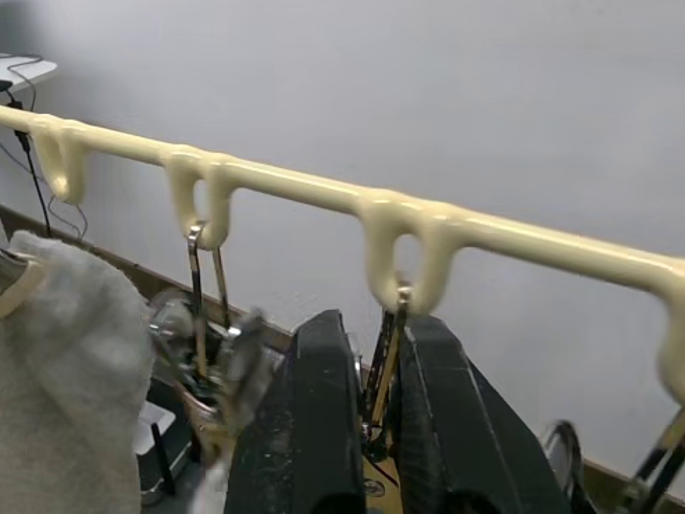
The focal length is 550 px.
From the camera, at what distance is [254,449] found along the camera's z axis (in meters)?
0.065

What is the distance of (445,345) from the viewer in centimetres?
8.3

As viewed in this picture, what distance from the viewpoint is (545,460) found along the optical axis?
0.066 metres

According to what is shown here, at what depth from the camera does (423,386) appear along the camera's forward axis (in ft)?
0.242

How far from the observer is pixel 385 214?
92 mm

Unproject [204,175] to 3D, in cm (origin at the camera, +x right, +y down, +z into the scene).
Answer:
(-2.8, -1.7, 11.0)

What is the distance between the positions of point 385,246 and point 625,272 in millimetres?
36

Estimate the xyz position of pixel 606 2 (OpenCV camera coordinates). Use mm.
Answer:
(317, -307, 666)

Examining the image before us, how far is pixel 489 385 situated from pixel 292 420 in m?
0.028

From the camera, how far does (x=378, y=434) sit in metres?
0.091

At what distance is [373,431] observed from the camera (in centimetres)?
9.1

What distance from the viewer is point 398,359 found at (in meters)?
0.090

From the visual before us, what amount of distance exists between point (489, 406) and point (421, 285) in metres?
0.026

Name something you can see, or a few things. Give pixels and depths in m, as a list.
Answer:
- metal clip [382,367]: 0.090 m
